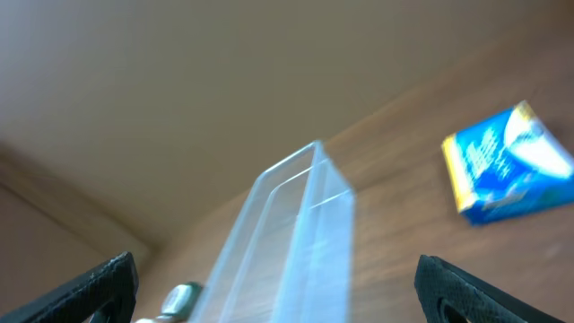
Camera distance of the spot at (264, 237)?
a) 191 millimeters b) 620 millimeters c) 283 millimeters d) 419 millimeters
d)
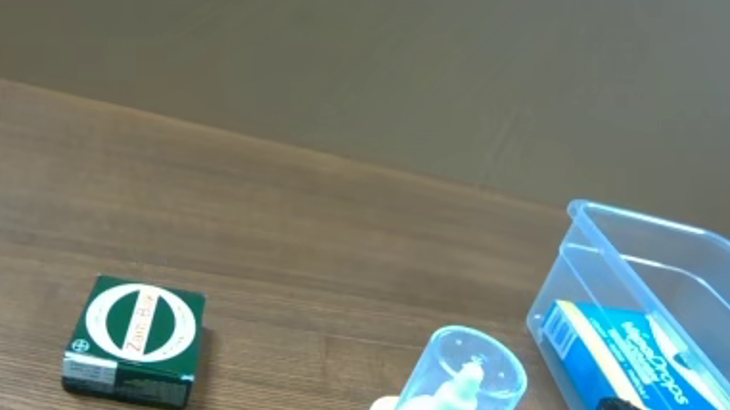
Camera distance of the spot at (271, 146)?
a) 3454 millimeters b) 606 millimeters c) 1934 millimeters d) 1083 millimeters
b)
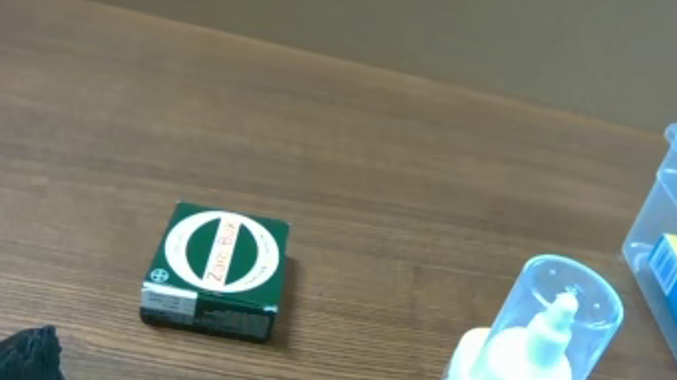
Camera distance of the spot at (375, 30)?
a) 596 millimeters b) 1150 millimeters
a)
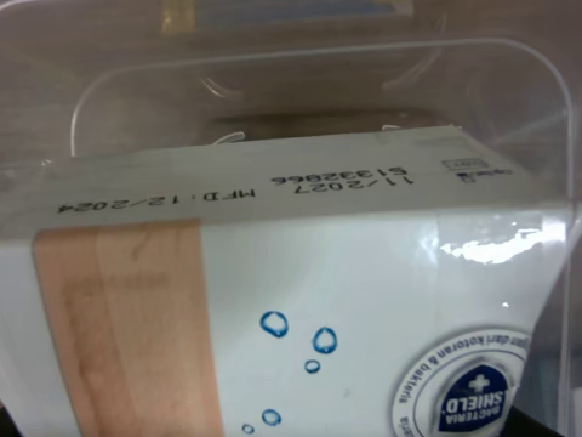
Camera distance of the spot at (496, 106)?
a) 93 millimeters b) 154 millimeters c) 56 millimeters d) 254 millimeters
b)
